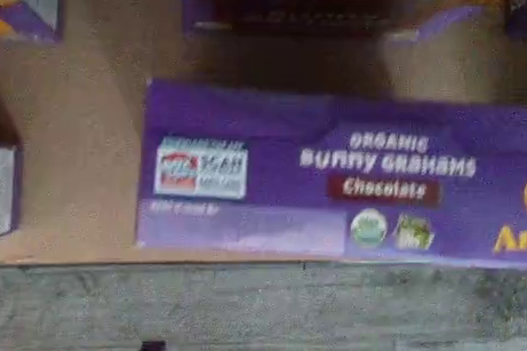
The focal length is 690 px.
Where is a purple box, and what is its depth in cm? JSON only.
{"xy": [321, 176], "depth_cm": 18.7}
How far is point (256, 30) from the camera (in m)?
0.37
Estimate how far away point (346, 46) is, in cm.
39.8
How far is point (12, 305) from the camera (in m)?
0.44
